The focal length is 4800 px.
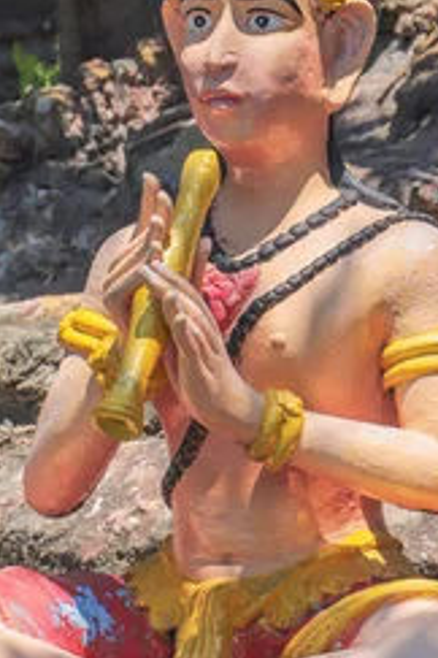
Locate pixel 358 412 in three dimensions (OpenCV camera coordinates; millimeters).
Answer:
(224, 135, 7722)

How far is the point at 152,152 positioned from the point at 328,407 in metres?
6.89

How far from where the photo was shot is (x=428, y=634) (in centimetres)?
710

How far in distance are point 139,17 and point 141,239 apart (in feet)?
29.5

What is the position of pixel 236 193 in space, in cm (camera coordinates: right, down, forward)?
(3, -23, 809)

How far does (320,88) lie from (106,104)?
7665 mm

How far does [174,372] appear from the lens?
24.7 feet

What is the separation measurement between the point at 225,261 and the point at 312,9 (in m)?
0.44

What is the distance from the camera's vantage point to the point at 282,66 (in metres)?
7.79

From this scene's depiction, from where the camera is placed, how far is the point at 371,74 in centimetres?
1552

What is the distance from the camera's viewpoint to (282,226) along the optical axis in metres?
7.96

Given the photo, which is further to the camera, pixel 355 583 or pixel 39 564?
pixel 39 564

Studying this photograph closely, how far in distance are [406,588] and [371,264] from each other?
0.55 m

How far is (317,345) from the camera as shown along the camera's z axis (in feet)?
25.0

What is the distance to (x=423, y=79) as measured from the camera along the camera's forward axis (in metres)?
14.3

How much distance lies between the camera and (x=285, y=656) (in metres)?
7.49

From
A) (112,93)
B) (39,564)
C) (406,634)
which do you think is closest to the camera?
(406,634)

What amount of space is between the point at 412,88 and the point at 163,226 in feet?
22.4

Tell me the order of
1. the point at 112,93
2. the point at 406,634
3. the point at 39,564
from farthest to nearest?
the point at 112,93 > the point at 39,564 > the point at 406,634

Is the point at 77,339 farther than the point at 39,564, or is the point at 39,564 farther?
the point at 39,564

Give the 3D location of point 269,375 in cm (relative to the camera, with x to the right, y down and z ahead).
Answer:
(8, 7, 766)

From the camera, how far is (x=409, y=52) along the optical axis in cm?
1530

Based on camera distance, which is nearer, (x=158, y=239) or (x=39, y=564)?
(x=158, y=239)
